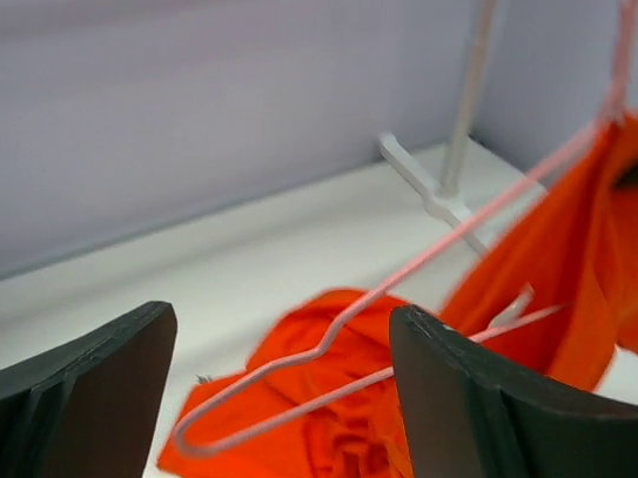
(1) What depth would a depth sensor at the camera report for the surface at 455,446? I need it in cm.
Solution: around 8.9 cm
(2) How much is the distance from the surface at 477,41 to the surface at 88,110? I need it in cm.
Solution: around 46.4 cm
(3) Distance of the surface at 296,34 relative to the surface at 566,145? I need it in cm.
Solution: around 48.0 cm
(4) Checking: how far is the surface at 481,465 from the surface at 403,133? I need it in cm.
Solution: around 81.9 cm
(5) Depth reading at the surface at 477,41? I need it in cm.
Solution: around 54.3 cm
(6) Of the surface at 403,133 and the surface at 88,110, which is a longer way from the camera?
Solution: the surface at 403,133
